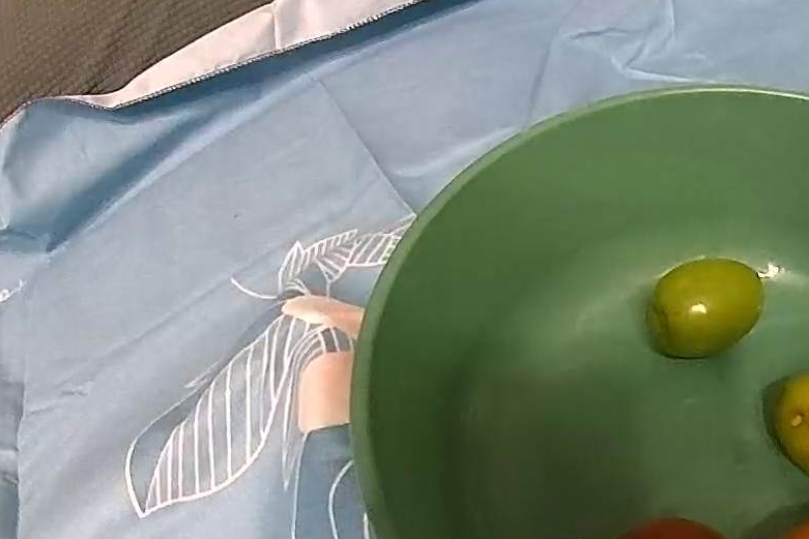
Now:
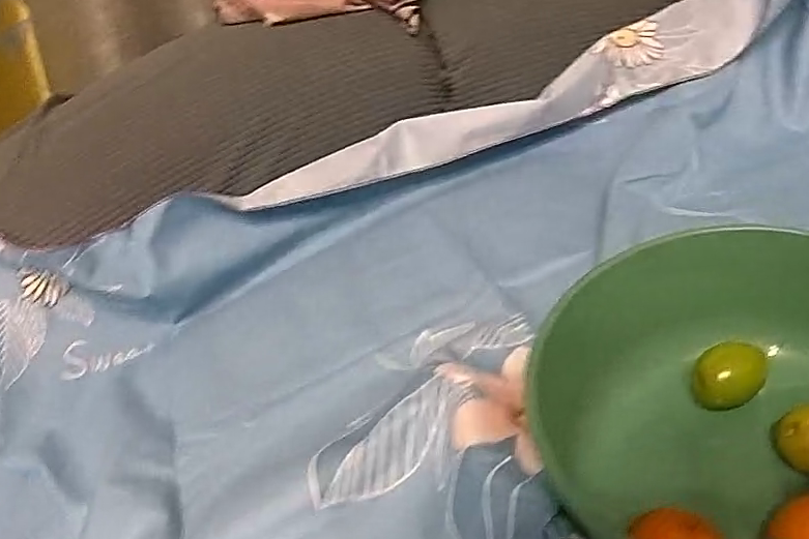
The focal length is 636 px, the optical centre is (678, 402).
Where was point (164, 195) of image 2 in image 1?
[22, 105]
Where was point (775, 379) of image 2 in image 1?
[771, 314]
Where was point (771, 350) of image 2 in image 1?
[766, 270]
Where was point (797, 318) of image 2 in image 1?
[806, 225]
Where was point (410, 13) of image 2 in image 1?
out of view
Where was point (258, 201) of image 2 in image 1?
[128, 95]
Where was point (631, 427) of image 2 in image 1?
[556, 388]
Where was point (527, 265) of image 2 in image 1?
[437, 147]
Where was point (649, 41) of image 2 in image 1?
out of view
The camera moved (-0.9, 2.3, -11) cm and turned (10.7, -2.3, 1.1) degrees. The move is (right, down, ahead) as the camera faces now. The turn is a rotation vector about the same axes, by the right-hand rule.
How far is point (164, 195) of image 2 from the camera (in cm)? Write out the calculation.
Match in image 1: (22, 105)
Lens distortion: too large to triangulate
Estimated depth ≈ 35.9 cm
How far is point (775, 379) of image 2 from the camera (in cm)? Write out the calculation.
Match in image 1: (771, 314)
Lens distortion: small
With the camera's turn undone = (771, 314) rotated by (-10.7, 2.3, -1.1) degrees = (796, 431)
Shift in y = 431 - 379 = 52 px
Pixels from centre = 431 - 402 = 29 px
Depth = (focal length * move down - pixels from centre * move ahead) / shift = (636 * 2.3 - 29 * (-11)) / 52 = (1462.8 - (-319)) / 52 = 1781.8 / 52 = 34.3 cm
